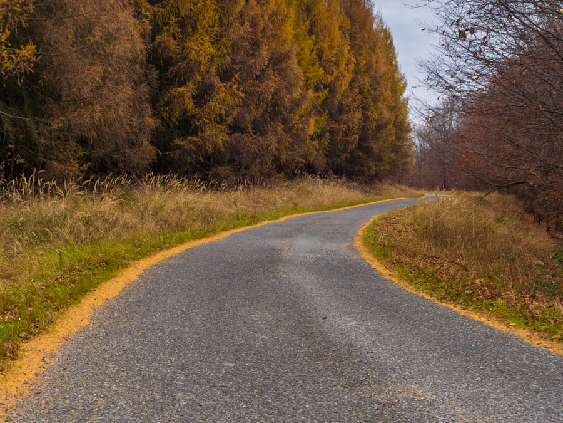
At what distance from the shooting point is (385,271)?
1053 cm

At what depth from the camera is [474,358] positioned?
5.50 metres

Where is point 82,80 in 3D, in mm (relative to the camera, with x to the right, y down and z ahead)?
(-4388, -2877, 13291)

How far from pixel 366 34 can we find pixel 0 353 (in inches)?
1504

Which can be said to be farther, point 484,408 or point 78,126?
point 78,126

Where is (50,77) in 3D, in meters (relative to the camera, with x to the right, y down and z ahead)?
(-5.02, -2.91, 13.08)

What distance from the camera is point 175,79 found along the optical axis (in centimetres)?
2020

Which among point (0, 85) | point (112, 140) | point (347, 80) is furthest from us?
point (347, 80)

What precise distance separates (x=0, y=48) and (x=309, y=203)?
1766 centimetres

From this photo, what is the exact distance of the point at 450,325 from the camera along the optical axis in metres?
6.74

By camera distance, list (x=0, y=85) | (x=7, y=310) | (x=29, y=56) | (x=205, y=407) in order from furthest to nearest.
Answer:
(x=0, y=85) → (x=29, y=56) → (x=7, y=310) → (x=205, y=407)

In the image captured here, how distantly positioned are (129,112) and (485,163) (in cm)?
941

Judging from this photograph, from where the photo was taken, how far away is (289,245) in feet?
42.5

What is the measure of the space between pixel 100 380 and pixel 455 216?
14.9 meters

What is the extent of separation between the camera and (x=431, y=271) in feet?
33.4

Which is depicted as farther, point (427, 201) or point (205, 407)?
point (427, 201)

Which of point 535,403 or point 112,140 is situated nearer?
point 535,403

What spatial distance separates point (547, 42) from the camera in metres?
6.46

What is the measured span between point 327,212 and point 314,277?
15.1 m

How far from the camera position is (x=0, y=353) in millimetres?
5048

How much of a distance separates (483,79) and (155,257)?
6.26 m

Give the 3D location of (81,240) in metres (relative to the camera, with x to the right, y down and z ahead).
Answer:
(-3.61, 0.52, 11.00)

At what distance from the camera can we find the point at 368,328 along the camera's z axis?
6446mm
